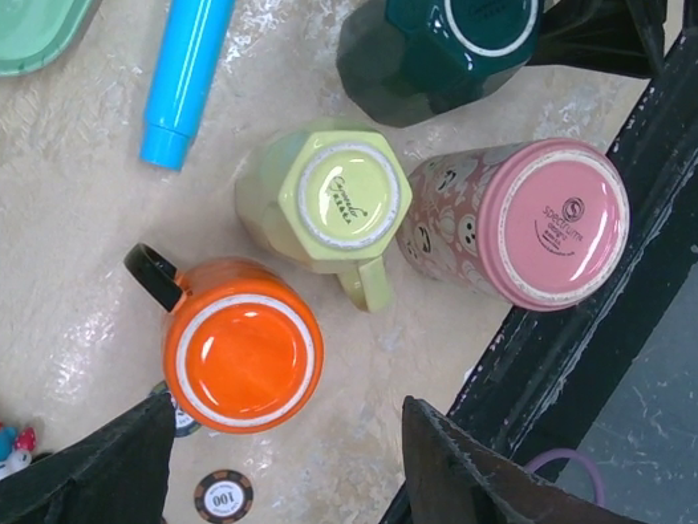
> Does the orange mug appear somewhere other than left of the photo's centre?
no
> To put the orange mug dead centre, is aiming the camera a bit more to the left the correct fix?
yes
